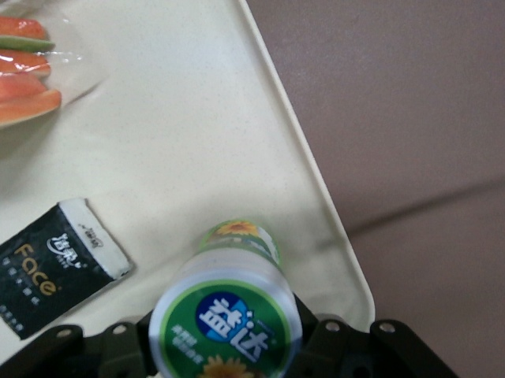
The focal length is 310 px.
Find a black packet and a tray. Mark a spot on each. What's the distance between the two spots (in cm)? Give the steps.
Black packet: pixel (56, 267), depth ~ 16.6 cm
Tray: pixel (205, 126), depth ~ 17.8 cm
Gap in the image plane ~ 11.4 cm
Depth gap = 17.8 - 16.6 = 1.2 cm
Total distance = sqrt(gap in the image plane**2 + depth gap**2) = sqrt(11.4**2 + 1.2**2) = 11.5 cm
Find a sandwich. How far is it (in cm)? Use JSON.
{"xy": [28, 71], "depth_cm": 16.7}
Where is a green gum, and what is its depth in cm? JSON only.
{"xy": [227, 311], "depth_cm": 10.4}
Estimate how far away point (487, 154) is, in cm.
17.0
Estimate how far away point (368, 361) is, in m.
0.090
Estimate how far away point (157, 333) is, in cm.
10.4
